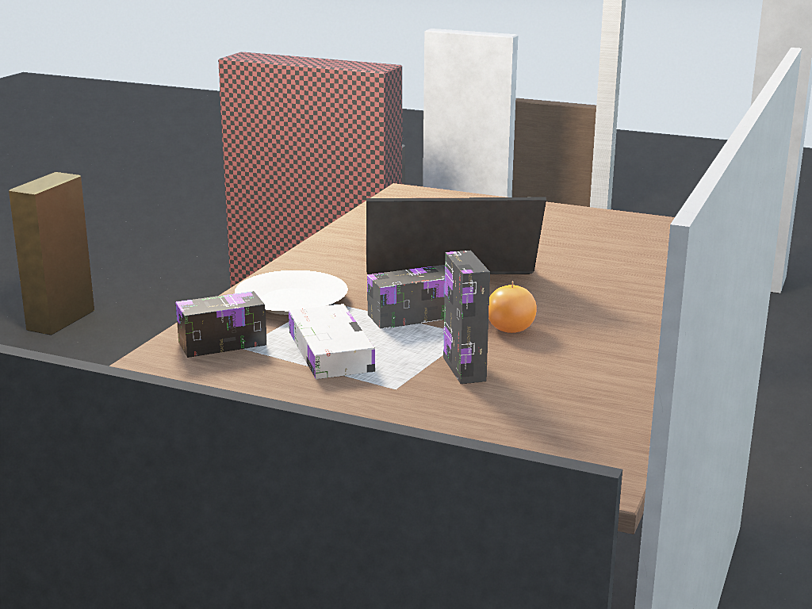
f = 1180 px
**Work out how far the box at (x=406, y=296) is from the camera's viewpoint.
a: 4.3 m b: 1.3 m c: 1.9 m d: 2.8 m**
c

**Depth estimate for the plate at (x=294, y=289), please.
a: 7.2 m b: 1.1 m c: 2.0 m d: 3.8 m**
c

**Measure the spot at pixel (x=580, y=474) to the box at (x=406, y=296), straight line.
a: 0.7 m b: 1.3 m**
a

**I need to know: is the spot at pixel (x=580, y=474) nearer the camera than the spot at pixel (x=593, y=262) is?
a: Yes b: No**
a

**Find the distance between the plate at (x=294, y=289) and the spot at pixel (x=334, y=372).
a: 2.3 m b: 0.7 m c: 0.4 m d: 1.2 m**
c

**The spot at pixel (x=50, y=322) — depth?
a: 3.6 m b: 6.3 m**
a

